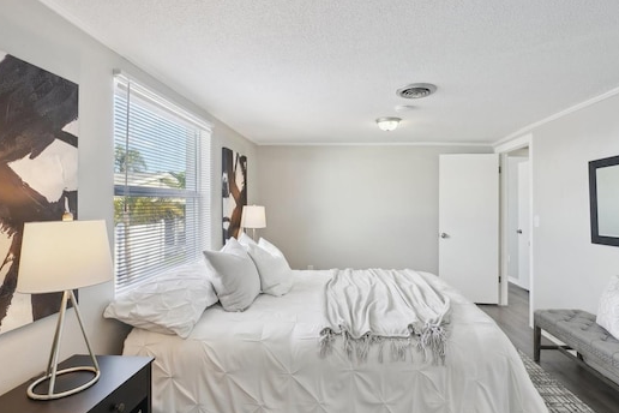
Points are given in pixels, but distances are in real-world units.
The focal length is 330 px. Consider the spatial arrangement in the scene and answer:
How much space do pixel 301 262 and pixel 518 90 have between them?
11.0ft

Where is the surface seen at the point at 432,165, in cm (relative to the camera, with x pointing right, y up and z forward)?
(179, 59, 487)

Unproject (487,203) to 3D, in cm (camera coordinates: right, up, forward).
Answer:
(245, 3, 457)

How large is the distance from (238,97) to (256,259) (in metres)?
1.35

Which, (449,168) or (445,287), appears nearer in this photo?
(445,287)

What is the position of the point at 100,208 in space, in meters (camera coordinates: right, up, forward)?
(-1.13, -0.01, 1.80)

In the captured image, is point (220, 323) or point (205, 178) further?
point (205, 178)

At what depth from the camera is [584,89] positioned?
8.60 ft

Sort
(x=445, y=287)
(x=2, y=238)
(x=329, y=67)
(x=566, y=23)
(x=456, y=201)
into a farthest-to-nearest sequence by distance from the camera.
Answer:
(x=456, y=201), (x=445, y=287), (x=329, y=67), (x=566, y=23), (x=2, y=238)

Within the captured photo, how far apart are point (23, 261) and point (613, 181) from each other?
364 centimetres

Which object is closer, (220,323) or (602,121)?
(220,323)

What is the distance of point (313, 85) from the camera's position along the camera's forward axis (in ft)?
8.32

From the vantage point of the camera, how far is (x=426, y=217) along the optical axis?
15.9ft

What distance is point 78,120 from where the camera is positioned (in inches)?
65.4

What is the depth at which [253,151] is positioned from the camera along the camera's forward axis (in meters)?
4.86

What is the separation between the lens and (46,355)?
4.77ft

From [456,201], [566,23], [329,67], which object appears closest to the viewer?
[566,23]

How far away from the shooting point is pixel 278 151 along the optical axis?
197 inches

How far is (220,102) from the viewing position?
294 cm

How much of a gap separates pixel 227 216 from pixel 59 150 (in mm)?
2121

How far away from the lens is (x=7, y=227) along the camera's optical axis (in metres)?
1.27

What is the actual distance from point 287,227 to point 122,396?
3.72 meters

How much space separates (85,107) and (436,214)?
4.36 m
